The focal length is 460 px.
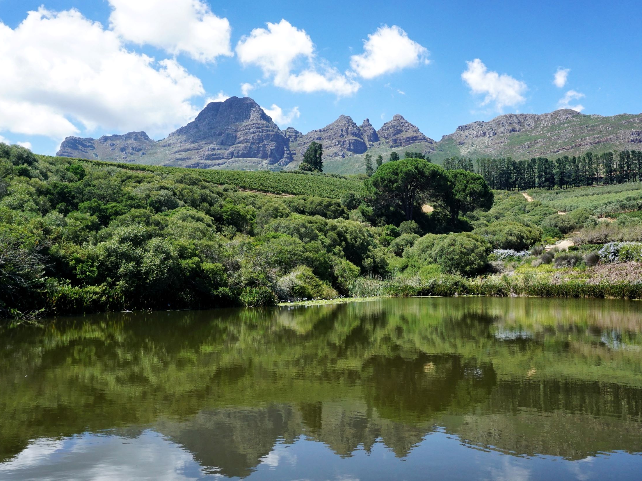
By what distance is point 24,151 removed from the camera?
1677 inches

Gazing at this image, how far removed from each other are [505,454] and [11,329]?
55.9ft

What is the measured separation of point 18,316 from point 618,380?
21.5m

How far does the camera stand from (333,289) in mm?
32974

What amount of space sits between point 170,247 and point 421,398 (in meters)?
20.2

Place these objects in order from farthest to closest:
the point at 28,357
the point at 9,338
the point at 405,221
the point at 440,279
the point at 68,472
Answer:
the point at 405,221
the point at 440,279
the point at 9,338
the point at 28,357
the point at 68,472

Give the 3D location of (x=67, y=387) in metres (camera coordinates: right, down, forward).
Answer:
(-4.42, 2.57, 8.46)

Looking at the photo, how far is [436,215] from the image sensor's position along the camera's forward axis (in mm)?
67948

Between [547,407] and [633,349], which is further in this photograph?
[633,349]

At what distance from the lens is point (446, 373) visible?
905 centimetres

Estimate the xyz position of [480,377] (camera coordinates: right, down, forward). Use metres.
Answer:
(3.06, 2.64, 8.60)

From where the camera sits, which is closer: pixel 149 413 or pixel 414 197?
pixel 149 413

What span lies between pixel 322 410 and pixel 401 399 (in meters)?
1.33

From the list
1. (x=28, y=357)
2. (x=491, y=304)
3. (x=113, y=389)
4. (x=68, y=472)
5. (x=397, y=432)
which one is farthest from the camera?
(x=491, y=304)

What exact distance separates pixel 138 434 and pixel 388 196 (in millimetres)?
62061

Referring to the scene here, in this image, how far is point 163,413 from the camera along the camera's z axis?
688 cm

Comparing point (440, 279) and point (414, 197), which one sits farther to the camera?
point (414, 197)

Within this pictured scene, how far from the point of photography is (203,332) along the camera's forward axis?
15.9m

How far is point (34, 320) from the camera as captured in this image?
19545mm

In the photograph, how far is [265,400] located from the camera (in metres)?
7.44

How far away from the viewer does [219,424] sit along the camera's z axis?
6.30 metres

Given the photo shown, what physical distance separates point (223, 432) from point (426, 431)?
262 cm

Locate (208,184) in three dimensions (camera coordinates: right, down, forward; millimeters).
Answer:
(-13046, -6506, 55120)
